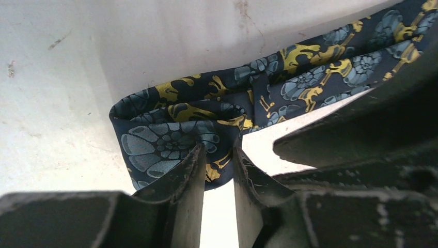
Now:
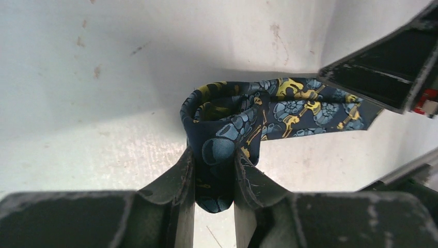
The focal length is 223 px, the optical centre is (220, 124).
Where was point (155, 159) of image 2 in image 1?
[102, 162]
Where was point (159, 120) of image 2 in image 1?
[98, 121]
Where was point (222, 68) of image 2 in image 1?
[171, 60]
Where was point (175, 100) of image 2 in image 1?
[114, 99]
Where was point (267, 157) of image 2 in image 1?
hidden
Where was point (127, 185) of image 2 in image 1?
[73, 187]
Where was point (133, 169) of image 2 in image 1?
[77, 171]
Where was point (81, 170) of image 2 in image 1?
[17, 171]
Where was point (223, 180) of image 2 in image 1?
moved
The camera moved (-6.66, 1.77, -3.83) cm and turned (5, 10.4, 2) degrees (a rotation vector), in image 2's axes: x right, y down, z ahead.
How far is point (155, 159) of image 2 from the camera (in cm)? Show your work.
Same point in image 1: (102, 162)
Lens distortion: small
Without the rotation = (102, 162) rotated by (-5, -10.4, -2) degrees = (43, 194)
Shift in x = 43 - 155 = -112 px
Pixels from centre = 43 - 220 = -177 px
Depth = (focal length · move right - pixels from centre · move ahead) / shift = (223 · (-6.66) - (-177) · (-3.83)) / (-112) = (-1485.18 - 677.91) / (-112) = -2163.09 / (-112) = 19.3 cm
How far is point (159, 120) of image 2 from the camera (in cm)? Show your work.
Same point in image 1: (98, 121)
Lens distortion: small
Without the rotation = (98, 121) rotated by (-5, -10.4, -2) degrees = (39, 147)
Shift in x = 39 - 159 = -120 px
Pixels from centre = 39 - 220 = -181 px
Depth = (focal length · move right - pixels from centre · move ahead) / shift = (223 · (-6.66) - (-181) · (-3.83)) / (-120) = (-1485.18 - 693.23) / (-120) = -2178.41 / (-120) = 18.2 cm
